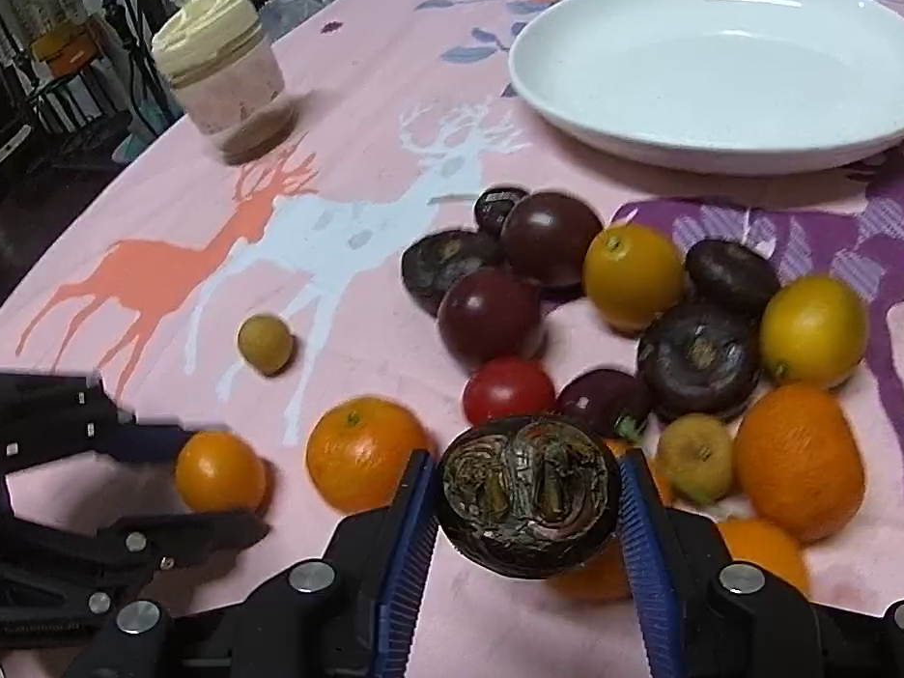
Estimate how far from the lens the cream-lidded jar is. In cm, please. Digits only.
32.5

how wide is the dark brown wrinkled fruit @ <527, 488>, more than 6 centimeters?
no

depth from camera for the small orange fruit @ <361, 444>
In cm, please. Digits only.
17.9

